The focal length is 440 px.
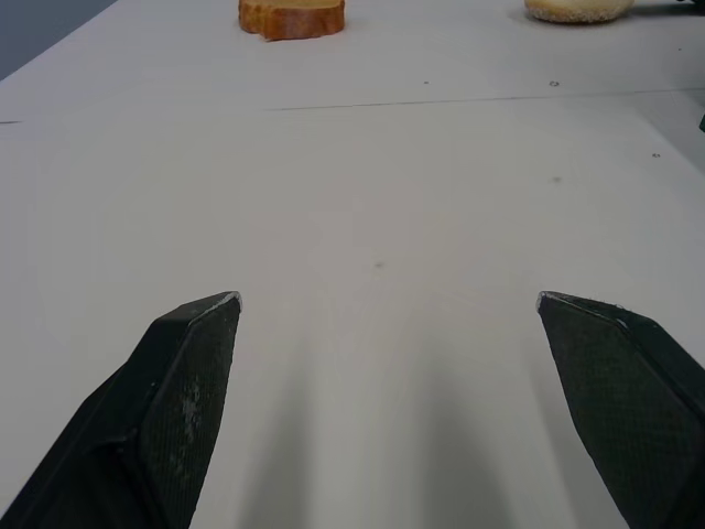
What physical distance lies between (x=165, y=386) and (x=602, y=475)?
0.252 feet

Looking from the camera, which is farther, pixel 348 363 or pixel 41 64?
pixel 41 64

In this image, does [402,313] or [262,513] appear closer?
[262,513]

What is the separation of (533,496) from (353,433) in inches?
2.02

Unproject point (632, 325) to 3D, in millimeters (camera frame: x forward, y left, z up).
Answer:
(73, -47, -10)

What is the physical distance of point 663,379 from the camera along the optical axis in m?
0.06

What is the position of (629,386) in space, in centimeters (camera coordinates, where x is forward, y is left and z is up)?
(7.0, -4.5, -2.0)

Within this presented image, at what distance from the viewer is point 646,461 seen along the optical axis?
0.07m

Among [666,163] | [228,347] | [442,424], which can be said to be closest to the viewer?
[228,347]

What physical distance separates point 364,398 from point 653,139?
0.22m

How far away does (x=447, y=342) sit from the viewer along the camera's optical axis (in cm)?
15.0

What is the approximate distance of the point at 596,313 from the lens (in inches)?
3.15

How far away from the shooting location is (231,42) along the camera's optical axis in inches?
16.21

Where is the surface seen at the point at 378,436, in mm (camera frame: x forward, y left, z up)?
(128, -7, -51)

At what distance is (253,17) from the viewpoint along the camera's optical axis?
411mm

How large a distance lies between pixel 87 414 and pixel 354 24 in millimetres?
454

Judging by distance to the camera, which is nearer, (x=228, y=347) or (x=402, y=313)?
(x=228, y=347)

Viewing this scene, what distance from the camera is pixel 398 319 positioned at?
0.16m

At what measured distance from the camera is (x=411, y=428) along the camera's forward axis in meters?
0.13

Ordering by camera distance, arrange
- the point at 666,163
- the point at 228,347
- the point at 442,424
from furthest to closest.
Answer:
the point at 666,163 > the point at 442,424 > the point at 228,347

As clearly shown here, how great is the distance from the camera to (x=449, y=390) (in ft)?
0.45
